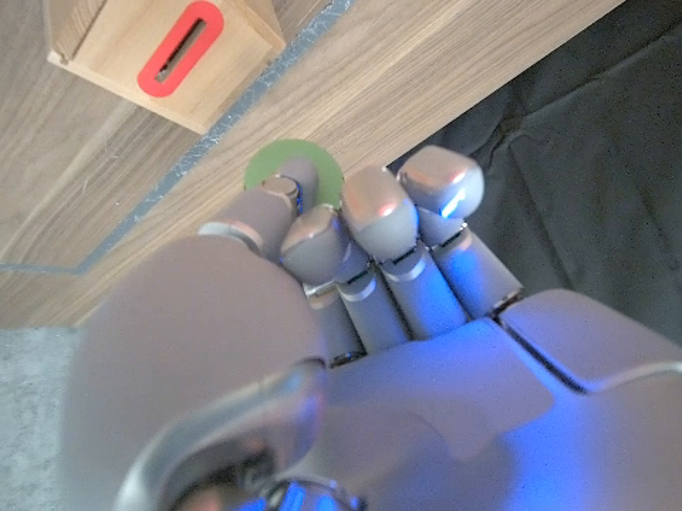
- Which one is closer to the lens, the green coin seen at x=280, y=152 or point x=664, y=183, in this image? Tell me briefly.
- The green coin seen at x=280, y=152, by the look of it.
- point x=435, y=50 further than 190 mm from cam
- yep
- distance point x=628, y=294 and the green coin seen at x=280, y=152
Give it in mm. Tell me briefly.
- Just about 454 mm.
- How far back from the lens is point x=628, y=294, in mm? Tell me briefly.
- It's 370 mm away.
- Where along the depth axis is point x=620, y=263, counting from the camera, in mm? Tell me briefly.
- The camera is 377 mm from point x=620, y=263.
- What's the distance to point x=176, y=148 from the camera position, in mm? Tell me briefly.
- Roughly 350 mm.
